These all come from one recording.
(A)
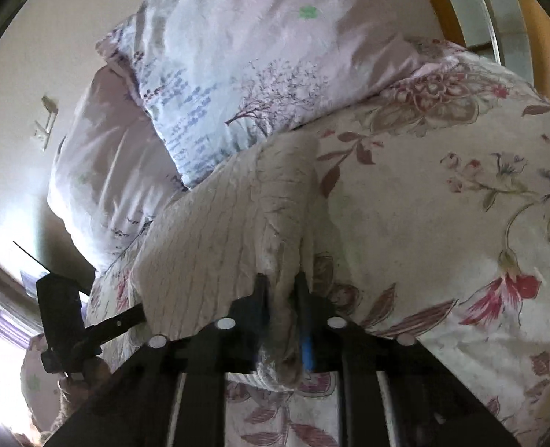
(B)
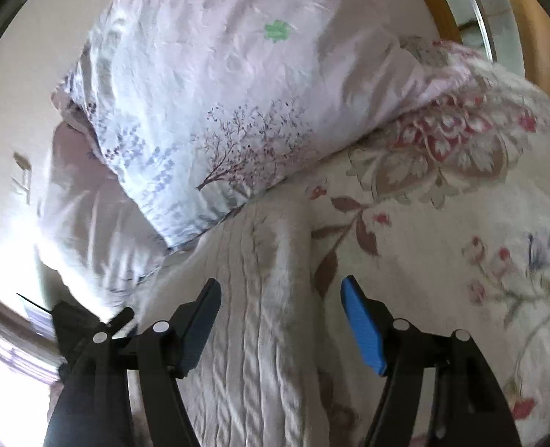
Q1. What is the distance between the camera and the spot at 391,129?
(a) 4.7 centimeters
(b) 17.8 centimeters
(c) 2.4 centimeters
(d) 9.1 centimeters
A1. (b) 17.8 centimeters

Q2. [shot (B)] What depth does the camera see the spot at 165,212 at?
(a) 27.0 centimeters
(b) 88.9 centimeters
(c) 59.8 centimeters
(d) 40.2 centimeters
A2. (a) 27.0 centimeters

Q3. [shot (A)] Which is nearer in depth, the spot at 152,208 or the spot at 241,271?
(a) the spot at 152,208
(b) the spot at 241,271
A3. (b) the spot at 241,271

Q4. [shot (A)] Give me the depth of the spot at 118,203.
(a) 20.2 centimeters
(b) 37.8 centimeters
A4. (b) 37.8 centimeters

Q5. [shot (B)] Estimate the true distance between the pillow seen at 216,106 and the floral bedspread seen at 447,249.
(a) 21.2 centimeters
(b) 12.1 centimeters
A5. (a) 21.2 centimeters

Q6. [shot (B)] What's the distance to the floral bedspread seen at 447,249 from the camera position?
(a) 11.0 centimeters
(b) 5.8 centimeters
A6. (a) 11.0 centimeters

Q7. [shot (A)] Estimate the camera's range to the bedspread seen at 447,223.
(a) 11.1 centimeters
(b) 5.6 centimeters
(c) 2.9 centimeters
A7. (a) 11.1 centimeters

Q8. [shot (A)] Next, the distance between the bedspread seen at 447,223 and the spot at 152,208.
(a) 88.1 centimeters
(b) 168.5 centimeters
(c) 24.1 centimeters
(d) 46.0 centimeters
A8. (d) 46.0 centimeters

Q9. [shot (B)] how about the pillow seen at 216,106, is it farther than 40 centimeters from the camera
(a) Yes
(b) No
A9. (b) No

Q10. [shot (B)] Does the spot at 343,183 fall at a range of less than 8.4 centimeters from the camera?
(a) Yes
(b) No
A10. (b) No

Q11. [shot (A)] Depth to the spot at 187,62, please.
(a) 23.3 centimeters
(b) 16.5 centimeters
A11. (a) 23.3 centimeters

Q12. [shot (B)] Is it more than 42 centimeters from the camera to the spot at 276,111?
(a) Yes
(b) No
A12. (b) No

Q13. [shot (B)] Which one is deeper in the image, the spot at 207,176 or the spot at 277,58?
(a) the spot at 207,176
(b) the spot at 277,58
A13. (a) the spot at 207,176

